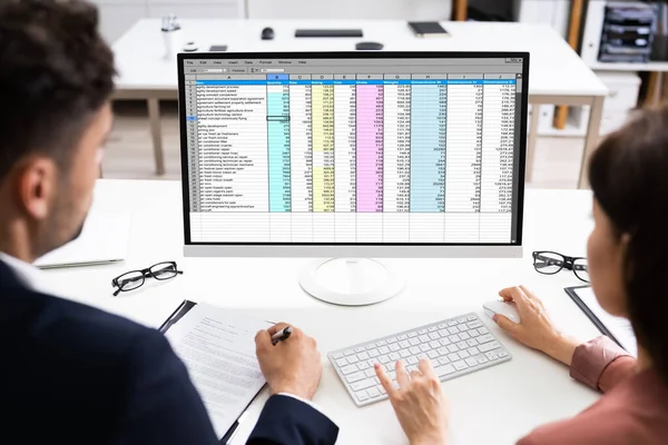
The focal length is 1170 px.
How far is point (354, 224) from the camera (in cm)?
187.5
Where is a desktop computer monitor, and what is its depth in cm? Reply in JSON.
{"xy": [352, 161], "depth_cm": 185.2}
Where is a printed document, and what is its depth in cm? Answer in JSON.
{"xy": [219, 359], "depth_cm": 174.1}
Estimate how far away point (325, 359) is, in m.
1.763
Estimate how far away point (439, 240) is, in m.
1.878
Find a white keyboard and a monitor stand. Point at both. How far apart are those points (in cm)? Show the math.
White keyboard: at (414, 345), depth ≈ 177.6 cm
Monitor stand: at (351, 280), depth ≈ 194.2 cm
Gap in the image plane ≈ 13.0 cm
Depth gap = 194.2 − 177.6 = 16.6 cm
Total distance = √(gap in the image plane² + depth gap²) = √(13.0² + 16.6²) = 21.1 cm
